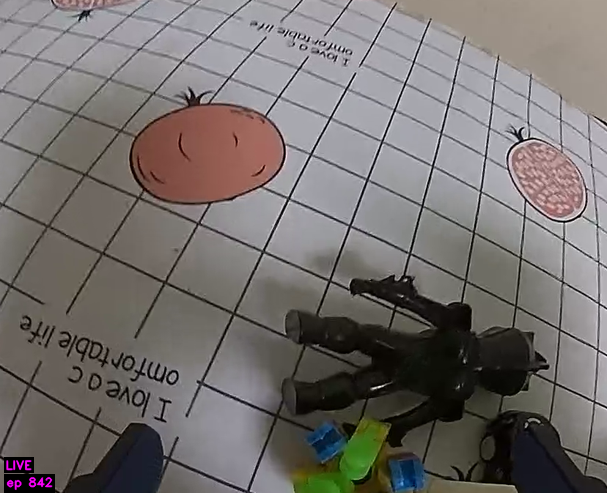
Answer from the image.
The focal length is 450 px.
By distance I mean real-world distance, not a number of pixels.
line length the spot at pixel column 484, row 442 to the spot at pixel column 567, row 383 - 2.3 inches
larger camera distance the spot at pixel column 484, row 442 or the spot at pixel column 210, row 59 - the spot at pixel column 210, row 59
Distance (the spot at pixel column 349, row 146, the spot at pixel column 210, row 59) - 3.7 inches
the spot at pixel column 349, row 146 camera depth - 8.6 inches
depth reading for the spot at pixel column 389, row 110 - 9.5 inches
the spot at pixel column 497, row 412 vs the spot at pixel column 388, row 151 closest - the spot at pixel column 497, row 412
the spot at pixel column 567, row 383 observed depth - 7.1 inches
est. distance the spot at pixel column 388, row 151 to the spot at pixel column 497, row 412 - 5.4 inches
